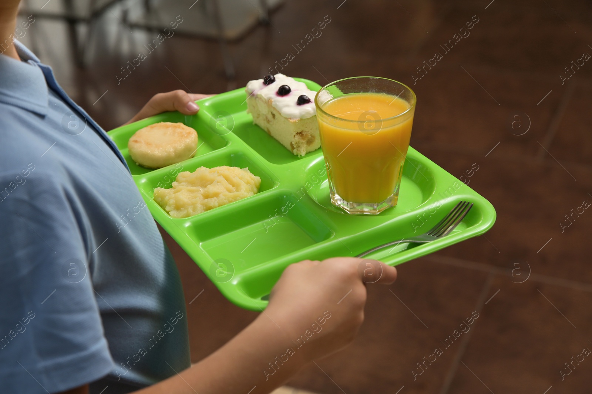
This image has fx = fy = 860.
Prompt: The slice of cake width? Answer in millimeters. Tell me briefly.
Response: Approximately 58 mm.

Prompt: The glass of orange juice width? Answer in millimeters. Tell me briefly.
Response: Approximately 71 mm.

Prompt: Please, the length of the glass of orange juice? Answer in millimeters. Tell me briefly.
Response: I'd guess 112 mm.

